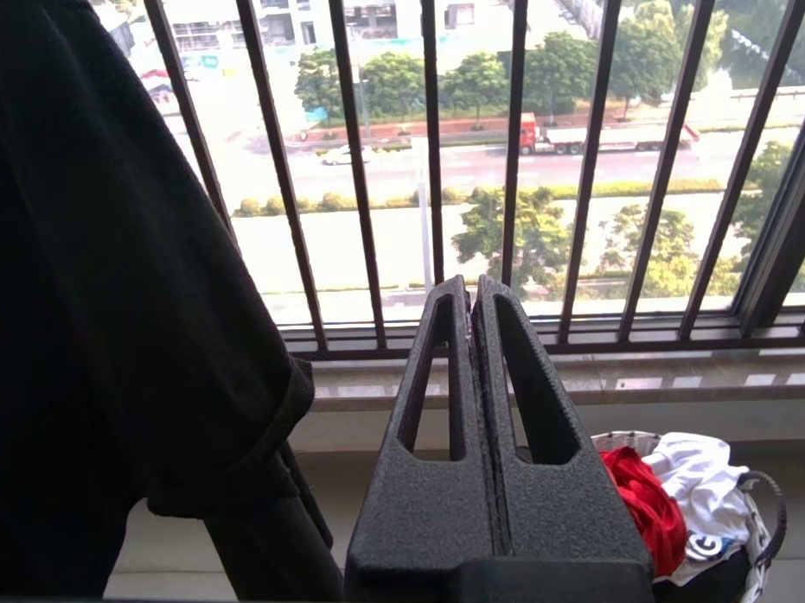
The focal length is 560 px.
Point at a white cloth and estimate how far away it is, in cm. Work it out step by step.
Location: (690, 456)
Edge pixels: (689, 434), (716, 563)
Apparent size = sqrt((716 - 689)^2 + (563 - 434)^2) = 132 px
Physical size: about 20.6 cm
Depth = focal length * physical size / apparent size = 560 * 20.6 / 132 = 87.4 cm
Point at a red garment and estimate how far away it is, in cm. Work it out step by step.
Location: (655, 512)
Edge pixels: (623, 446), (677, 565)
Apparent size = sqrt((677 - 623)^2 + (565 - 446)^2) = 131 px
Physical size: about 19.6 cm
Depth = focal length * physical size / apparent size = 560 * 19.6 / 131 = 83.8 cm
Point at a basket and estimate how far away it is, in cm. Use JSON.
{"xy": [763, 545], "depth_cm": 81.6}
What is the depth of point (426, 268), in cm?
107.9
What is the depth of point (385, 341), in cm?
117.1
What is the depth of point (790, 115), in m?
0.88
